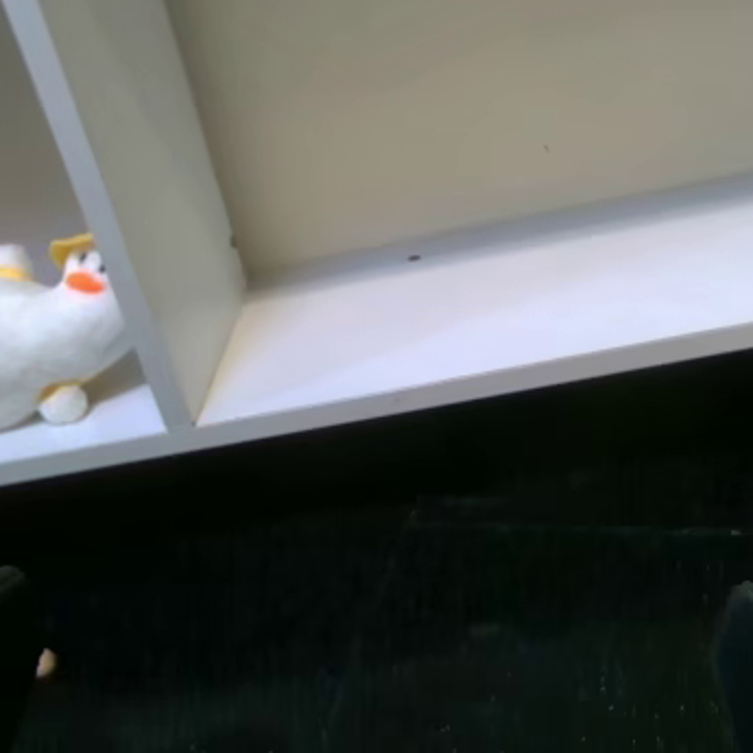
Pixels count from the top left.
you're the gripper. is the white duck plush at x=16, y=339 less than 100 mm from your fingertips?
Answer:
No
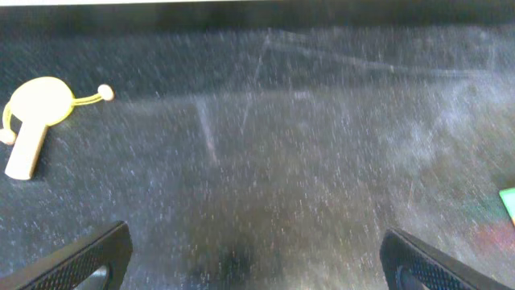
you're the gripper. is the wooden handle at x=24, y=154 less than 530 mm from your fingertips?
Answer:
Yes
